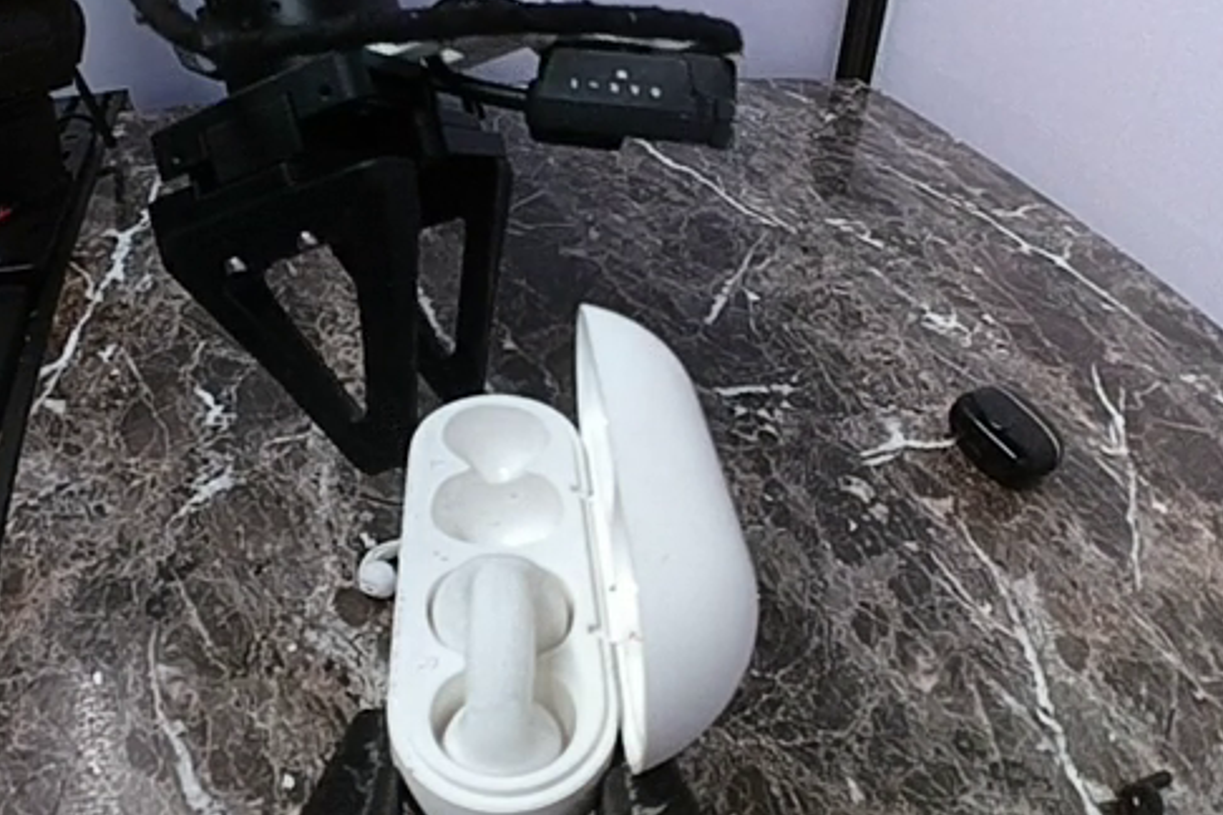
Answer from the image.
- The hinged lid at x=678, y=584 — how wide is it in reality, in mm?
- about 15 mm
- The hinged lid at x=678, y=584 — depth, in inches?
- about 3.1 in
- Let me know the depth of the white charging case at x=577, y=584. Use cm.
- about 9.2 cm
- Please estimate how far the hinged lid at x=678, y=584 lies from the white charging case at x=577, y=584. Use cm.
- about 1.7 cm
